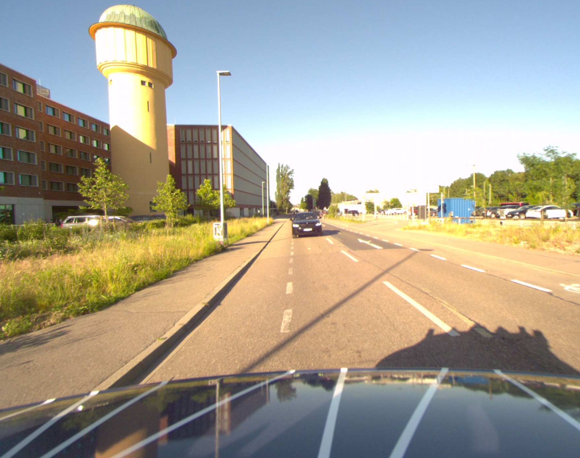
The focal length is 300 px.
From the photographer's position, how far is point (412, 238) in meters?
17.1

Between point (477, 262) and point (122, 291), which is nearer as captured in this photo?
point (122, 291)

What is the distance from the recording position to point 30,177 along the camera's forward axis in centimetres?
4710

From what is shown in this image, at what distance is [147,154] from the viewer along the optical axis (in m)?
56.3

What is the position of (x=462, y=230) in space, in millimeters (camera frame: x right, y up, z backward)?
(10314, -93, -16195)

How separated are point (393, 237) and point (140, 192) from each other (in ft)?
161

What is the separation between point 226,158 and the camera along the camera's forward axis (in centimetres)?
6958

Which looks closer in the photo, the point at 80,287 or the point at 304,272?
the point at 80,287

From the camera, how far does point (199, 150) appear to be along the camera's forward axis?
69.7m

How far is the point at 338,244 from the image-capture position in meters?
15.3

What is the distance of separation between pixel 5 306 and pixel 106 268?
166 cm

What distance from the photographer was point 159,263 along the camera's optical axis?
10228 millimetres

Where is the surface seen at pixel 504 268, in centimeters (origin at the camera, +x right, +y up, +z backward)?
(624, -116, -769)

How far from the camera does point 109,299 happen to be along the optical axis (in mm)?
6842

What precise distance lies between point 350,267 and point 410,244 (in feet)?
21.9

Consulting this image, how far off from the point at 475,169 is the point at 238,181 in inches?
2017

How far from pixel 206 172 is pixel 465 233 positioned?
62.4 meters

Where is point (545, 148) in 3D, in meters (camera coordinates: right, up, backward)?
(11.60, 3.65, -11.52)

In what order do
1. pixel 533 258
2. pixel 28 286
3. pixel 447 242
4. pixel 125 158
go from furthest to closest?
pixel 125 158
pixel 447 242
pixel 533 258
pixel 28 286

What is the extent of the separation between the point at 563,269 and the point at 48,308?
37.6 ft

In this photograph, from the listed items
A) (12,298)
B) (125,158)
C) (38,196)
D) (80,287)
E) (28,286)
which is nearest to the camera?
(12,298)

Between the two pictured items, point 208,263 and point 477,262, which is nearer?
point 477,262

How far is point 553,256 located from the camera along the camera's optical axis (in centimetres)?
860
